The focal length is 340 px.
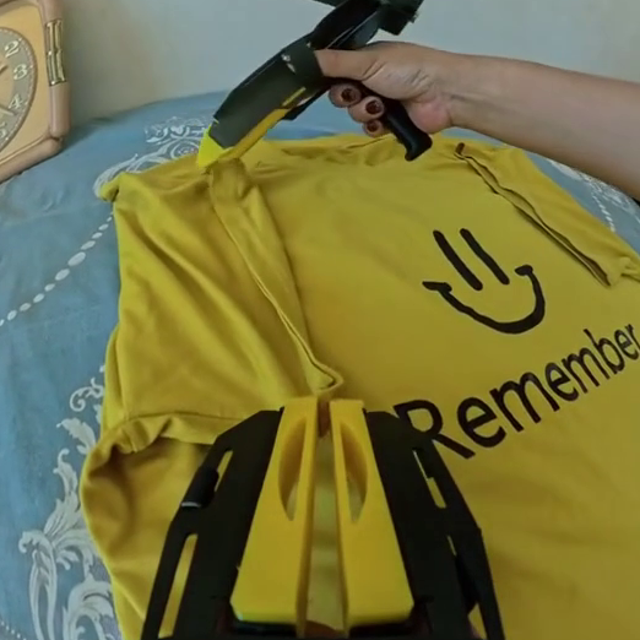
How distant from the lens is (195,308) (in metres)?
0.288

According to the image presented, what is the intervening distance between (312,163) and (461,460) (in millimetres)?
440

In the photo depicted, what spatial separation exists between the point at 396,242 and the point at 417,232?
0.132 feet

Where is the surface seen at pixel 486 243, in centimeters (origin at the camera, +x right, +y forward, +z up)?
(21.2, 42.1, 10.8)

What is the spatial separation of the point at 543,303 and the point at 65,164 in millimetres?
806

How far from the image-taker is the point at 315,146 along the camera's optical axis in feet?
1.743

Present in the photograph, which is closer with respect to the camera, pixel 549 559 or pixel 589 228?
pixel 549 559

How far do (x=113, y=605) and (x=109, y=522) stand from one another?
6.0 centimetres

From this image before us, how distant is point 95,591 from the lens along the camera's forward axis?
0.150 m

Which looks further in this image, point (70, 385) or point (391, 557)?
point (70, 385)

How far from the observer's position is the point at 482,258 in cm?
39.9

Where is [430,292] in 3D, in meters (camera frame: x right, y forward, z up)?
(0.111, 0.343, 0.031)

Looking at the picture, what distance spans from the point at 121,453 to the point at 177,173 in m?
0.386

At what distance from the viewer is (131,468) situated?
0.199 metres

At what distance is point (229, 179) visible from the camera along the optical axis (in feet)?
1.406

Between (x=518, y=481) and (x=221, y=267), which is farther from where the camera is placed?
(x=221, y=267)

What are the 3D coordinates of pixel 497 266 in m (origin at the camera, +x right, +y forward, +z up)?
(0.213, 0.393, 0.074)

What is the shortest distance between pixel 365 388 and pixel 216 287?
158 millimetres

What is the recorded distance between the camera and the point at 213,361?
0.859 feet

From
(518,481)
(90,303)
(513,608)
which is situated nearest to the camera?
(513,608)

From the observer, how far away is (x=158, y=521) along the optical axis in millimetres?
177

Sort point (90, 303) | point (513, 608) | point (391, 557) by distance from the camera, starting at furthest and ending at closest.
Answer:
point (90, 303) > point (513, 608) > point (391, 557)

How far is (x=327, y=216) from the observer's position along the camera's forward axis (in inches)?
15.95
